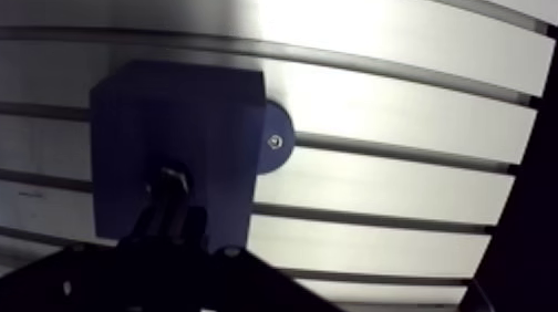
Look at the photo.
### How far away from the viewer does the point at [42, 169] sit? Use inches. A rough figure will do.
Its depth is about 10 inches.

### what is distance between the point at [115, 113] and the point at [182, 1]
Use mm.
Around 84 millimeters, point to point.

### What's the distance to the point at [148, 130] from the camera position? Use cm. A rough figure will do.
Somewhere near 17 centimeters.

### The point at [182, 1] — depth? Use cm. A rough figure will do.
It's 22 centimeters away.

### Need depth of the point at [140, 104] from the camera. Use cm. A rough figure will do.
Looks like 17 centimeters.

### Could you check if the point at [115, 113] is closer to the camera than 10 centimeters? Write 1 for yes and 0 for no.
0

